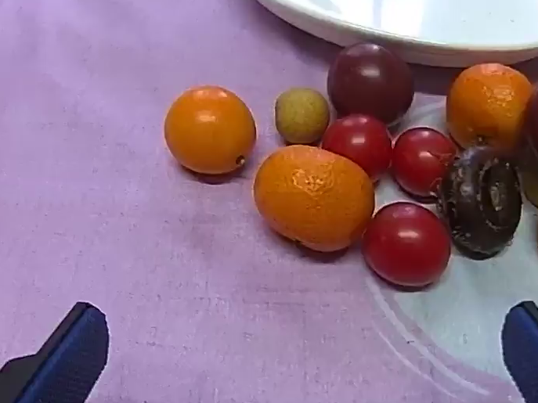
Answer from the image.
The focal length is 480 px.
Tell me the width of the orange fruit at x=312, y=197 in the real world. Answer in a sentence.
The orange fruit at x=312, y=197 has a width of 4.3 cm.
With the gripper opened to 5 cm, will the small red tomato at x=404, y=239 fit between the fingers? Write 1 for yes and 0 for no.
1
